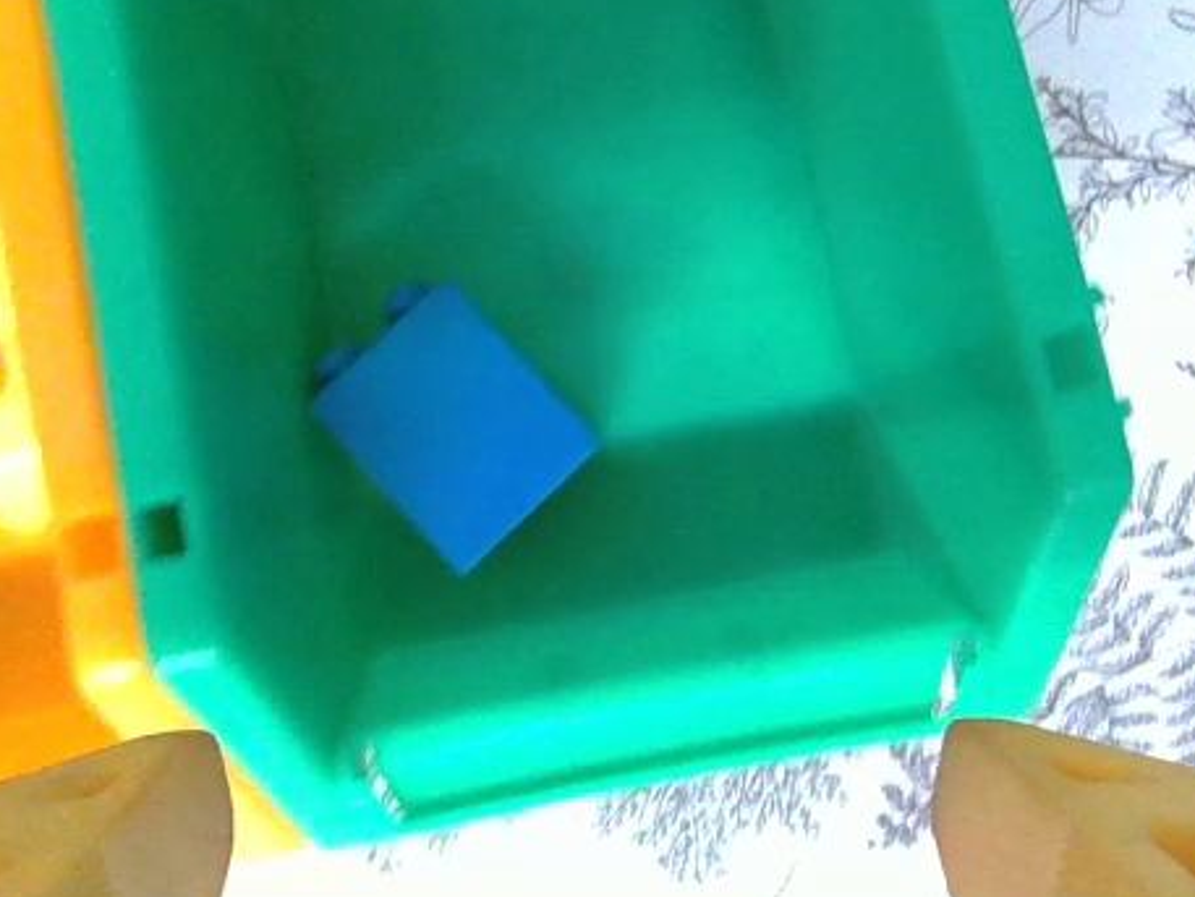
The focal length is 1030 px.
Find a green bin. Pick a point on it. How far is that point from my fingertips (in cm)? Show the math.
Where the fingertips would meet: pixel (585, 777), depth ≈ 9.3 cm
Green bin: pixel (919, 155), depth ≈ 14.1 cm
Forward = object depth - fingertip depth = 14.1 - 9.3 = 4.8 cm
Right of the fingertips ≈ 4.7 cm
Down from the fingertips ≈ -6.8 cm
Total distance = sqrt(forward^2 + right^2 + down^2) = sqrt(4.8^2 + 4.7^2 + (-6.8)^2) = 9.6 cm
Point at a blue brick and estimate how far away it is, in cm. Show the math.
Pixel: (453, 424)
Edges: (375, 341), (535, 514)
Apparent size = sqrt((535 - 375)^2 + (514 - 341)^2) = 236 px
Actual size ≈ 3.9 cm
Depth = focal length * actual size / apparent size = 1030 * 3.9 / 236 = 17.0 cm
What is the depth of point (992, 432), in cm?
13.6
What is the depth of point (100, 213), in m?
0.127
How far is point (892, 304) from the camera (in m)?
0.166
